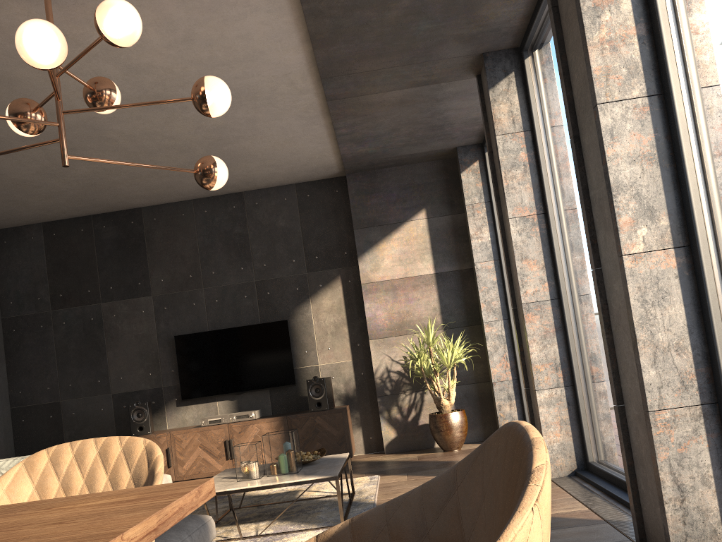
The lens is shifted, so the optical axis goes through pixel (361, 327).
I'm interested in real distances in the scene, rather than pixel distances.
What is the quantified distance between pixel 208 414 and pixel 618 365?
16.6 ft

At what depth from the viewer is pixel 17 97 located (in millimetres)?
4230

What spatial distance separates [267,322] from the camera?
22.5ft

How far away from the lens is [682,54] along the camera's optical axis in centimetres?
231

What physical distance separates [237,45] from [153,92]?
84 cm

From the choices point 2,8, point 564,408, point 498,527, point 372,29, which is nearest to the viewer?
point 498,527

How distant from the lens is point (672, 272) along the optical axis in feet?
7.79

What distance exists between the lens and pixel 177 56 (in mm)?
4003

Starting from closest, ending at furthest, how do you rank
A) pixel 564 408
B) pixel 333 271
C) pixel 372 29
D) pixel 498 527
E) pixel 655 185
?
pixel 498 527 < pixel 655 185 < pixel 372 29 < pixel 564 408 < pixel 333 271

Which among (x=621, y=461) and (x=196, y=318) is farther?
(x=196, y=318)

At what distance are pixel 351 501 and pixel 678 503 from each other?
92.2 inches

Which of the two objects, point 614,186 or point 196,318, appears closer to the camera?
point 614,186

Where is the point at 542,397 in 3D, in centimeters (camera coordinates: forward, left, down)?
(425, -124, 47)

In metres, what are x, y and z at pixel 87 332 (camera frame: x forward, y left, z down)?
(6.96, 3.06, 0.04)

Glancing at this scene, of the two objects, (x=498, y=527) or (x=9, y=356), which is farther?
(x=9, y=356)

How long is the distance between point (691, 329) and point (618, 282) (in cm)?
33

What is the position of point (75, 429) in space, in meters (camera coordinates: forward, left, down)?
(6.91, 3.17, 1.12)

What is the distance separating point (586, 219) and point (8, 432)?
6.60 m

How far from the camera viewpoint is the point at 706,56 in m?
2.16

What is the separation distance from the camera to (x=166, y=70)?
164 inches

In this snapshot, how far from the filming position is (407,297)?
6.59 meters

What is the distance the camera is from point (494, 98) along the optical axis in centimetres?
439

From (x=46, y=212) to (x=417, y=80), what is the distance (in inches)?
172
